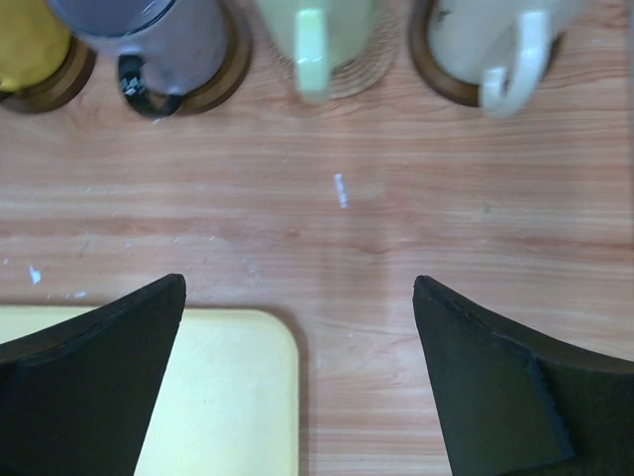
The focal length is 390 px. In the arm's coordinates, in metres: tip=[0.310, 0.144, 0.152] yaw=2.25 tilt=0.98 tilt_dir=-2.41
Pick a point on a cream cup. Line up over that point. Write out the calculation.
Cream cup: pixel (495, 41)
Spot straight below the gripper: (321, 282)
Gap right in the image: about 0.109 m
Gap up in the image: about 0.142 m
Image right, in the arm's axes = (cos(yaw), sin(yaw)) = (cos(2.25), sin(2.25)) = (-0.628, 0.778)
Image up, in the arm's axes = (-sin(yaw), cos(yaw)) = (-0.778, -0.628)
Move = gap right * image right + gap up * image up = 0.109 * (-0.628, 0.778) + 0.142 * (-0.778, -0.628) = (-0.179, -0.004) m
Target = tip + move = (0.310, 0.144) + (-0.179, -0.004) = (0.131, 0.140) m
Distance to move = sqrt((-0.179)^2 + (-0.004)^2) = 0.179 m
Lined up to begin with (within 0.02 m)? 0.179 >= 0.02, so no
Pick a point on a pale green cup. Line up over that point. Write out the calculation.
Pale green cup: pixel (311, 30)
Spot straight below the gripper: (321, 282)
Gap right in the image: about 0.003 m
Gap up in the image: about 0.128 m
Image right, in the arm's axes = (cos(yaw), sin(yaw)) = (cos(2.25), sin(2.25)) = (-0.628, 0.778)
Image up, in the arm's axes = (-sin(yaw), cos(yaw)) = (-0.778, -0.628)
Move = gap right * image right + gap up * image up = 0.003 * (-0.628, 0.778) + 0.128 * (-0.778, -0.628) = (-0.101, -0.078) m
Target = tip + move = (0.310, 0.144) + (-0.101, -0.078) = (0.209, 0.066) m
Distance to move = sqrt((-0.101)^2 + (-0.078)^2) = 0.128 m
Lined up to begin with (within 0.02 m)? 0.128 >= 0.02, so no
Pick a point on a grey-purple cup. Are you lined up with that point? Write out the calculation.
Grey-purple cup: pixel (149, 34)
Spot straight below the gripper: (321, 282)
Gap right in the image: about -0.091 m
Gap up in the image: about 0.140 m
Image right, in the arm's axes = (cos(yaw), sin(yaw)) = (cos(2.25), sin(2.25)) = (-0.628, 0.778)
Image up, in the arm's axes = (-sin(yaw), cos(yaw)) = (-0.778, -0.628)
Move = gap right * image right + gap up * image up = -0.091 * (-0.628, 0.778) + 0.140 * (-0.778, -0.628) = (-0.052, -0.159) m
Target = tip + move = (0.310, 0.144) + (-0.052, -0.159) = (0.258, -0.015) m
Distance to move = sqrt((-0.052)^2 + (-0.159)^2) = 0.167 m
Lined up (within 0.02 m)? 0.167 >= 0.02, so no
